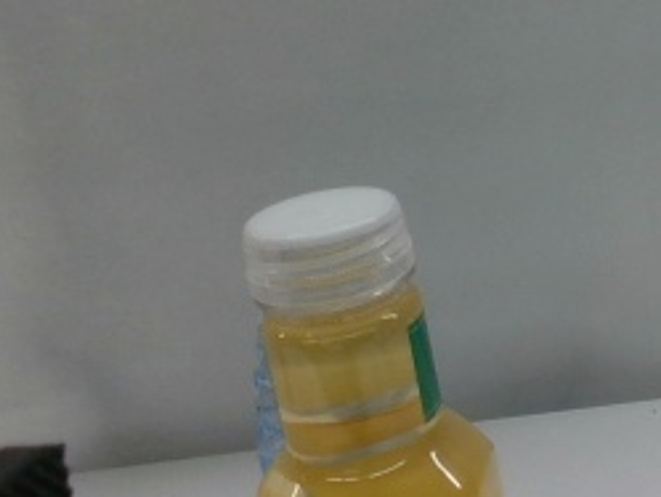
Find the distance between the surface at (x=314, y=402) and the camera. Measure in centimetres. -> 28.6 centimetres.
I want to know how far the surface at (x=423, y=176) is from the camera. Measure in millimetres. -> 596 millimetres.
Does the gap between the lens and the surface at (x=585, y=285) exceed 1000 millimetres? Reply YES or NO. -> NO.
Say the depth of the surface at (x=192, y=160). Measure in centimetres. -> 60.4 centimetres.
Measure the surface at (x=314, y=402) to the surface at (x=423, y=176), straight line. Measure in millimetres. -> 322 millimetres.
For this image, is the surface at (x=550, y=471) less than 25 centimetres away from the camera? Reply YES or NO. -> NO.
